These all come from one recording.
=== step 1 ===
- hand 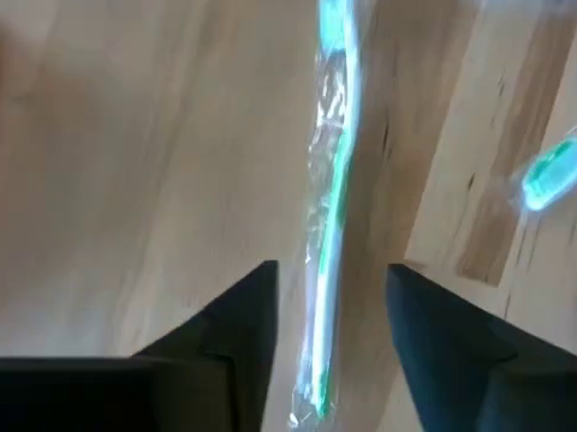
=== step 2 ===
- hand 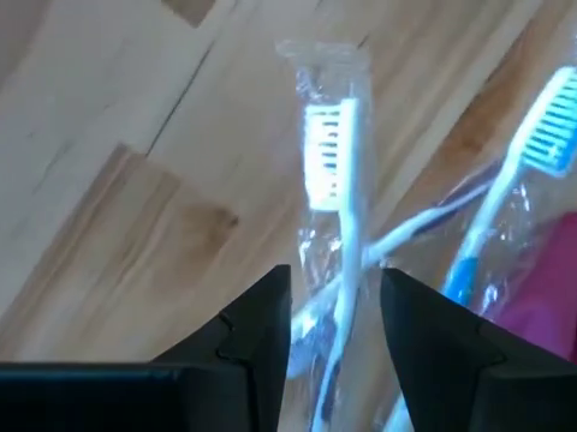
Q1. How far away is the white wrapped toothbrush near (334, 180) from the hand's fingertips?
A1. 37 mm

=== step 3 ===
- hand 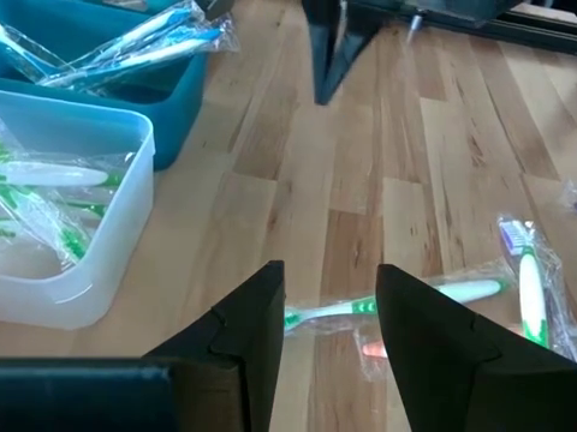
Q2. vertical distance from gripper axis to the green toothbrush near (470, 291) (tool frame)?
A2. Down by 84 mm

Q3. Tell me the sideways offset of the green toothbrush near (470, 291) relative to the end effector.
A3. Right by 110 mm

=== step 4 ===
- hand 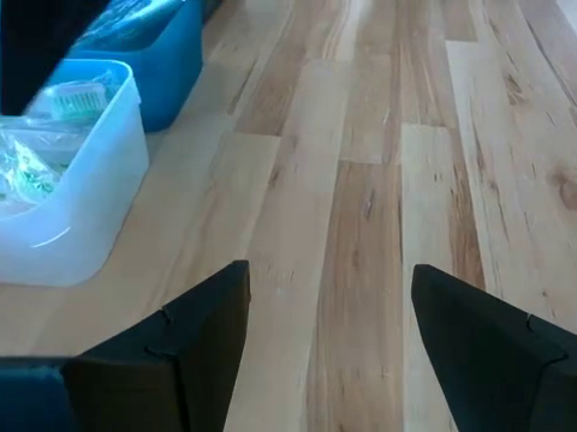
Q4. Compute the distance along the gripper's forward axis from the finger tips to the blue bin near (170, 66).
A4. 194 mm

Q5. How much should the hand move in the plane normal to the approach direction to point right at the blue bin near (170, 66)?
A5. Left by 100 mm, then up by 64 mm

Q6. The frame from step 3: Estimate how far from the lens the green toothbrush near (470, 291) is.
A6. 271 mm

